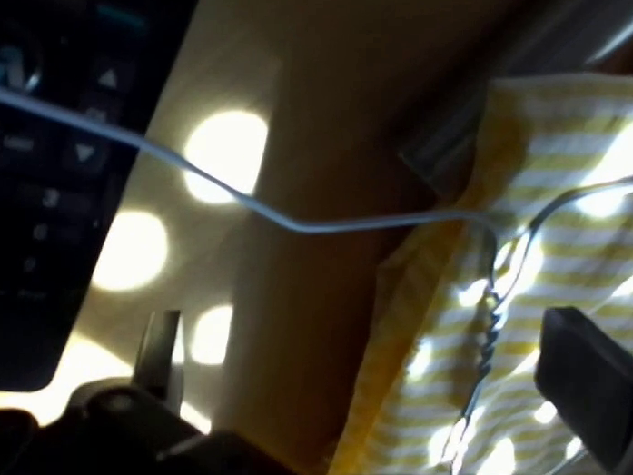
* **depth order the surface at (346, 302) vs the surface at (108, 212) - farther:** the surface at (346, 302)
* **estimated depth of the surface at (353, 259):** 20 centimeters
* **line length the surface at (108, 212) to the surface at (320, 156):** 6 centimeters
* **range to the surface at (596, 10):** 16 centimeters
